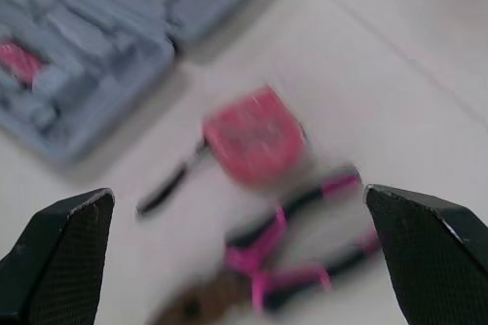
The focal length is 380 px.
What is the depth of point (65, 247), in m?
0.070
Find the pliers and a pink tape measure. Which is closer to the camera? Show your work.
Pliers: at (241, 282), depth ~ 20.1 cm
Pink tape measure: at (254, 136), depth ~ 24.5 cm
Depths: 20.1 < 24.5
Closer to the camera: pliers
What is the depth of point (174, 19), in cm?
29.9
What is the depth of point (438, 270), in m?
0.071
